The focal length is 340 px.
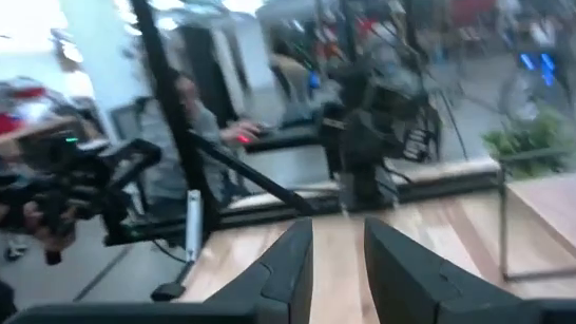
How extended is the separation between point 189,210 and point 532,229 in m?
0.646

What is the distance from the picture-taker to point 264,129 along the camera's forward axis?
132.3 cm

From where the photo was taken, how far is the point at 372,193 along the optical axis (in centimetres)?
71.6

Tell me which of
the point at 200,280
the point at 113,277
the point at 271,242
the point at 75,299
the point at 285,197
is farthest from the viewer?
the point at 113,277

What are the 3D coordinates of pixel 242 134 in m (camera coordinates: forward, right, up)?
(1.308, -0.172, 0.102)

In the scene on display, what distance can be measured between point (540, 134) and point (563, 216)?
1.050 ft

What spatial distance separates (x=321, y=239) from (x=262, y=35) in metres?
2.789

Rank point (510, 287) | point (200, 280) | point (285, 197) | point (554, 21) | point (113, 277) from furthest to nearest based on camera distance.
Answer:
point (554, 21) → point (113, 277) → point (285, 197) → point (200, 280) → point (510, 287)

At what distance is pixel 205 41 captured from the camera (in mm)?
2579

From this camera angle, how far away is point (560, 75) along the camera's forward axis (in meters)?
3.493

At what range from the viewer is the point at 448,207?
65.9 cm

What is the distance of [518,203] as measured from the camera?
0.375m

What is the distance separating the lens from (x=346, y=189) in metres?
0.763

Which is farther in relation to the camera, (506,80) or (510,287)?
(506,80)

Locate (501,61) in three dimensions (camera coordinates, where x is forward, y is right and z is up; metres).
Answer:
(3.563, 2.287, 1.073)

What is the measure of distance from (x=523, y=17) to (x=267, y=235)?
13.266ft

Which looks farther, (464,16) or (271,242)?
(464,16)

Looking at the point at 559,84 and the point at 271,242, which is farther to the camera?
the point at 559,84

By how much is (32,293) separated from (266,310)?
302.1cm

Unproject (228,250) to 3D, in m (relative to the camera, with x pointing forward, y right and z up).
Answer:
(0.700, -0.121, -0.181)

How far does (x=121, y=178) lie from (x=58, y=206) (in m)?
0.184

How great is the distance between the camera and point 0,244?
9.933 feet

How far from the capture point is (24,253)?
300.8cm
